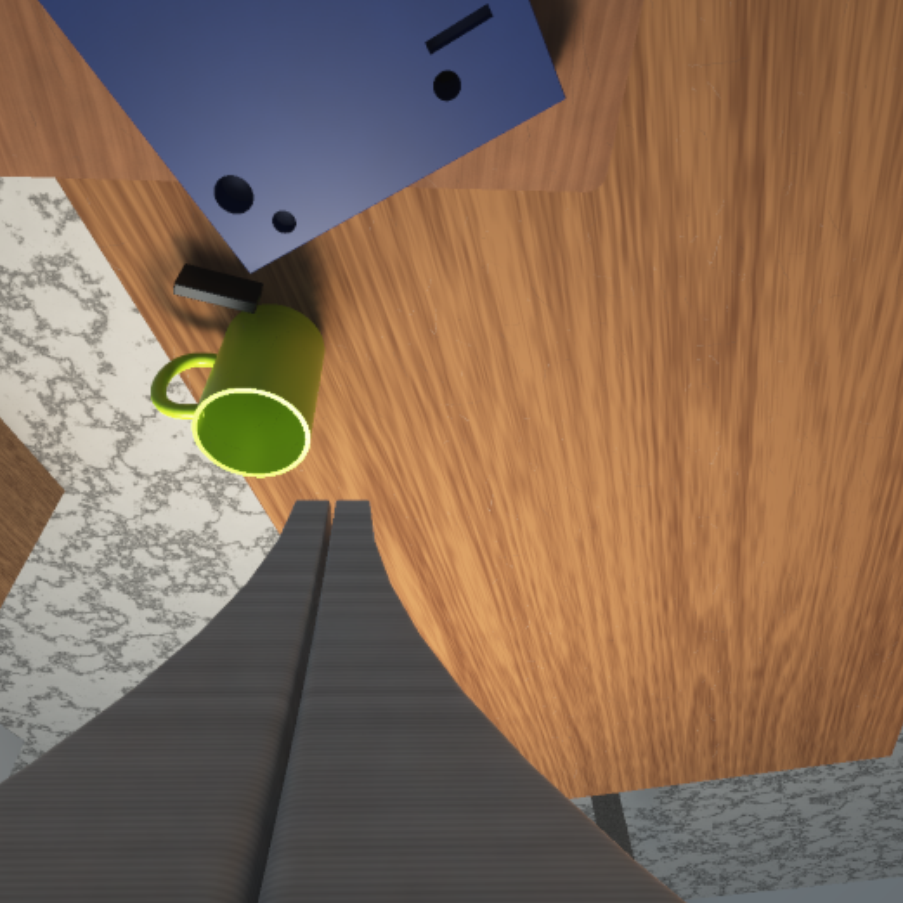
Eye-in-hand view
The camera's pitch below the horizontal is 48°.
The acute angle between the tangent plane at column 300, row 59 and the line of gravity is 90°.
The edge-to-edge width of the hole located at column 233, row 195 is 1 in.
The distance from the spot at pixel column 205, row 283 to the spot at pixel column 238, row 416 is 4 in.
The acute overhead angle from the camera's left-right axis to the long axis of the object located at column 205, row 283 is 19°.
